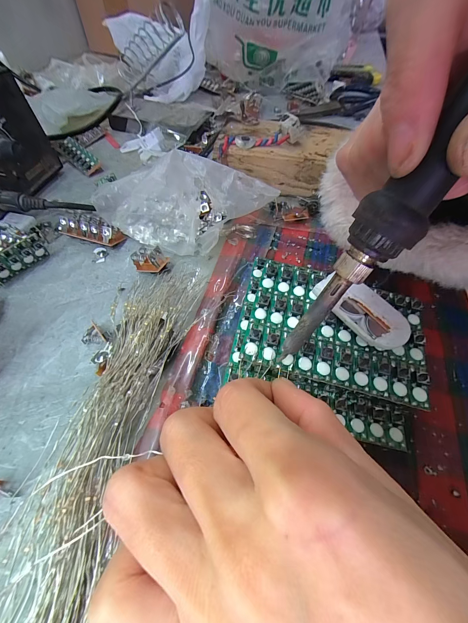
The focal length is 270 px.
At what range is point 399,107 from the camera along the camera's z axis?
0.075 metres

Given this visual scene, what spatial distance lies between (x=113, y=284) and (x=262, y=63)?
1.370ft

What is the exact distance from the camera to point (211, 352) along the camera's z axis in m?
0.169

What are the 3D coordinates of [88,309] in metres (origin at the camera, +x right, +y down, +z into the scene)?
(-0.101, -0.001, 0.187)

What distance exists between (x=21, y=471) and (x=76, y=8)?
2.615 feet

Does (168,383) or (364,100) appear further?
(364,100)

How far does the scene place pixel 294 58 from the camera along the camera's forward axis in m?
0.413

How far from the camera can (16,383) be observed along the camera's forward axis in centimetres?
15.5

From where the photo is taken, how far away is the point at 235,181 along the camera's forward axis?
0.208m

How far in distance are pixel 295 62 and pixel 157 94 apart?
0.730 feet

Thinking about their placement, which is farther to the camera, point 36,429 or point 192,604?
point 36,429

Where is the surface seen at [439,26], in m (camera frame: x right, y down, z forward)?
(0.051, -0.070, 0.066)

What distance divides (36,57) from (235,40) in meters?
0.370

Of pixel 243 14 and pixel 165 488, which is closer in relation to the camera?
pixel 165 488

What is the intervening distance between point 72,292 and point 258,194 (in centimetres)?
15.9

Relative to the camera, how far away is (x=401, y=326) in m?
0.137

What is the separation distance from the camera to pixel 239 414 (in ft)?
0.270

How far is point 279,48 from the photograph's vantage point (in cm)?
38.9

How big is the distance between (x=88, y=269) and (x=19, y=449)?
0.125 metres

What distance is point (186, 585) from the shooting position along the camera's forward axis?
0.206 feet

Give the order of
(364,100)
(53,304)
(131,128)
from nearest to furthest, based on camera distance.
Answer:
1. (53,304)
2. (131,128)
3. (364,100)

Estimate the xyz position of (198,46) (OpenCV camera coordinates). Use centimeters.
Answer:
(-4.9, -36.6, 37.1)

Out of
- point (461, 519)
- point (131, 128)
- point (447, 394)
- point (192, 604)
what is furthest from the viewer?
point (131, 128)
